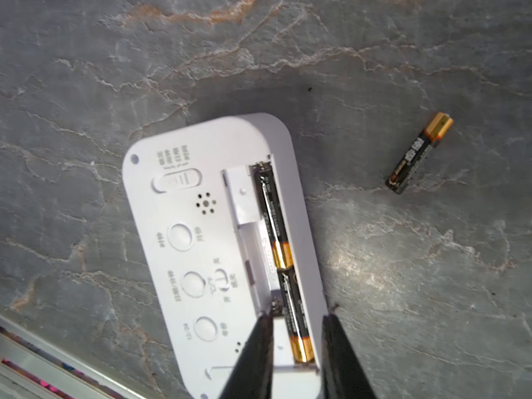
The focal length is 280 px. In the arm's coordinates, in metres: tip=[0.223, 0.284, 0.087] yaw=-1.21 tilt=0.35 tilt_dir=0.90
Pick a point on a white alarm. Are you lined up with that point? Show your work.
White alarm: at (212, 181)
Spot straight below the gripper: (317, 253)
Gap right in the picture ≈ -0.043 m
Gap up in the picture ≈ 0.043 m
Picture right, in the arm's axes = (cos(yaw), sin(yaw)) = (cos(-1.21), sin(-1.21)) = (0.353, -0.936)
Picture up, in the arm's axes = (-sin(yaw), cos(yaw)) = (0.936, 0.353)
Move = gap right * picture right + gap up * picture up = -0.043 * (0.353, -0.936) + 0.043 * (0.936, 0.353) = (0.025, 0.055) m
New position = tip + move = (0.223, 0.284) + (0.025, 0.055) = (0.248, 0.339) m
Length of the move = sqrt(0.025^2 + 0.055^2) = 0.060 m
Lined up (within 0.02 m)? 0.060 >= 0.02, so no
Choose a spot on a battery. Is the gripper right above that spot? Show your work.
Battery: at (431, 135)
Spot straight below the gripper: (317, 253)
Gap right in the picture ≈ 0.055 m
Gap up in the picture ≈ 0.061 m
Picture right, in the arm's axes = (cos(yaw), sin(yaw)) = (cos(-1.21), sin(-1.21)) = (0.353, -0.936)
Picture up, in the arm's axes = (-sin(yaw), cos(yaw)) = (0.936, 0.353)
Move = gap right * picture right + gap up * picture up = 0.055 * (0.353, -0.936) + 0.061 * (0.936, 0.353) = (0.077, -0.030) m
New position = tip + move = (0.223, 0.284) + (0.077, -0.030) = (0.300, 0.254) m
Length of the move = sqrt(0.077^2 + (-0.030)^2) = 0.083 m
Lined up (within 0.02 m)? 0.083 >= 0.02, so no
